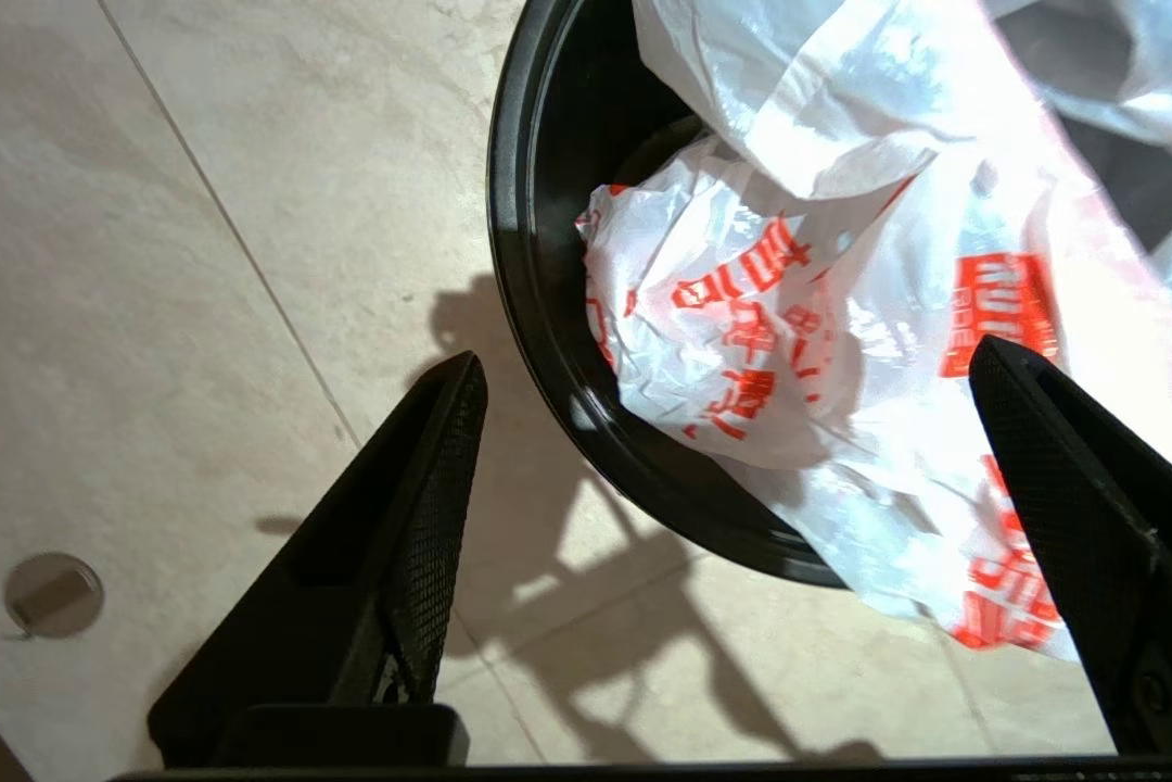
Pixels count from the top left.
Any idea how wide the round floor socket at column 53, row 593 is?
59 millimeters
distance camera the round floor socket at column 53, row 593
463 millimeters
